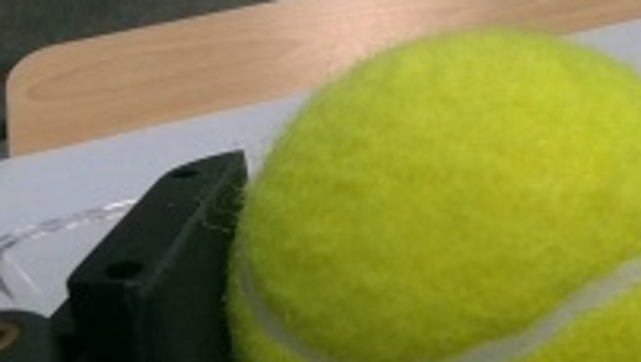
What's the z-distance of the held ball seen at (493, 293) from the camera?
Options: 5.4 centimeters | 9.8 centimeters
5.4 centimeters
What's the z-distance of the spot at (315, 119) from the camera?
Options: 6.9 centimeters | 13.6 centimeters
6.9 centimeters
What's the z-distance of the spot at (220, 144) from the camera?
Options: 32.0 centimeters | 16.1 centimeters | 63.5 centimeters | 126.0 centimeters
32.0 centimeters
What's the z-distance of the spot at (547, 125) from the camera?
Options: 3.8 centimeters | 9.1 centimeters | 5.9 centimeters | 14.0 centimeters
5.9 centimeters
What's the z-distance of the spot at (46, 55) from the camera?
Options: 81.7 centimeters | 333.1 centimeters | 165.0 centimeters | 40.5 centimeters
40.5 centimeters
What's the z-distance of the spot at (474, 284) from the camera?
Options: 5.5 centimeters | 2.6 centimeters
5.5 centimeters
